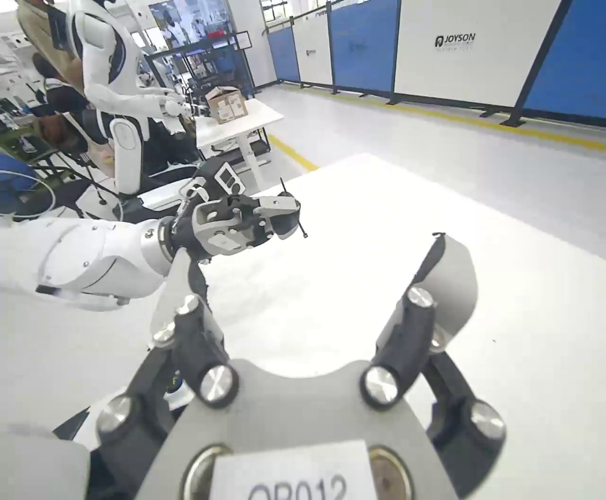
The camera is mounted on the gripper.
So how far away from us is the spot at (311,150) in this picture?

Approximately 2139 mm.

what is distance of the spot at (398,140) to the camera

Approximately 1896 mm.

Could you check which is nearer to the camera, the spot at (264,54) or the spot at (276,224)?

The spot at (276,224).

